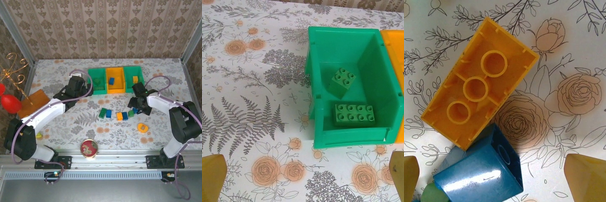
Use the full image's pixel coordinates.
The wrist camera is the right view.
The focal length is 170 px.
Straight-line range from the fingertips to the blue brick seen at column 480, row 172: 12 mm.
